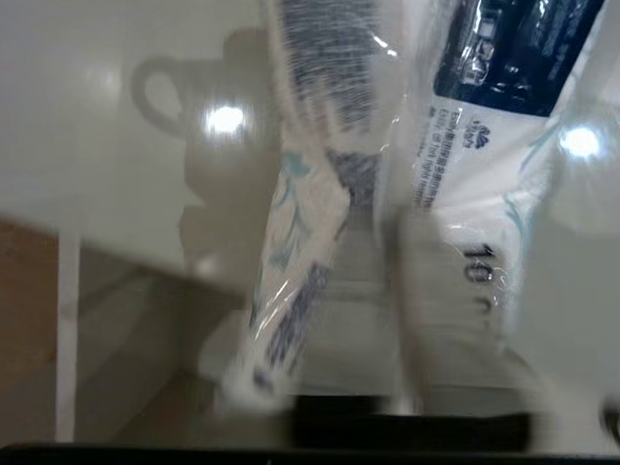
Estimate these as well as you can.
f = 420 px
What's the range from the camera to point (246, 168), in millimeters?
197
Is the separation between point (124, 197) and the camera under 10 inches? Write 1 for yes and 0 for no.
1
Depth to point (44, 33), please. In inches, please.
8.0
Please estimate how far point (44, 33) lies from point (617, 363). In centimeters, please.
29.8
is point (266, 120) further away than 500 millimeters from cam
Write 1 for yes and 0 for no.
0
